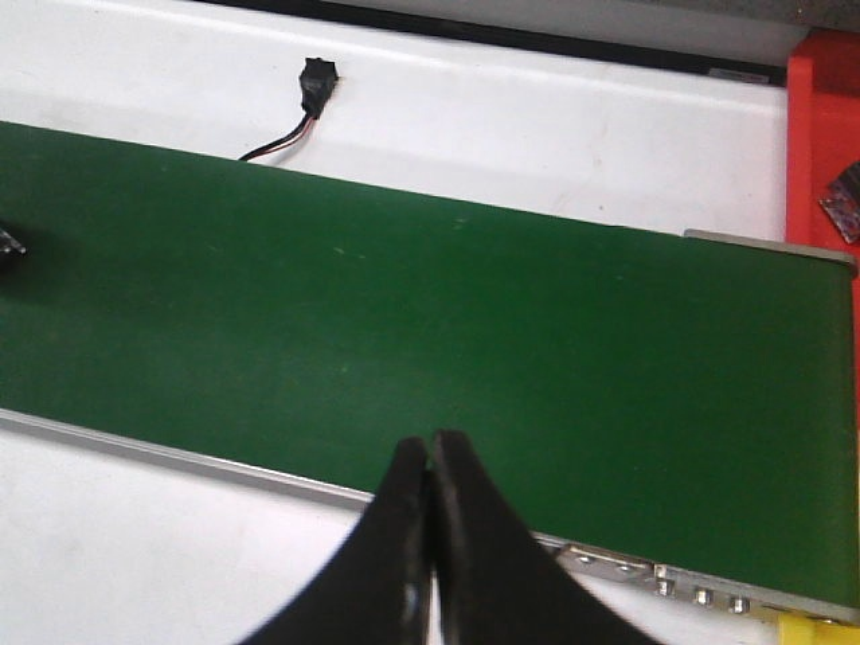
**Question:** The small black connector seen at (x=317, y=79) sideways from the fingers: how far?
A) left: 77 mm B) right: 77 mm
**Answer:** A

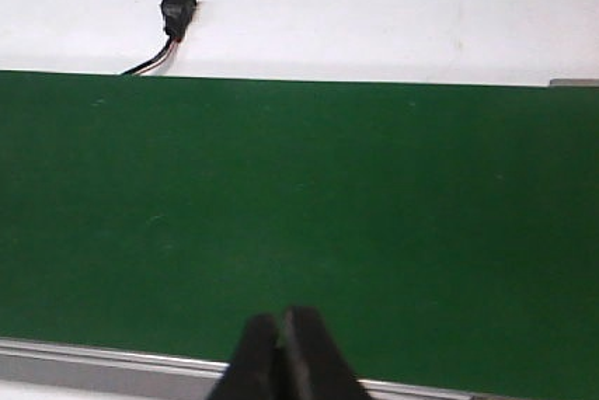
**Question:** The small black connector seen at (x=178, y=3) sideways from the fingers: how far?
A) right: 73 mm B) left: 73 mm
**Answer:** B

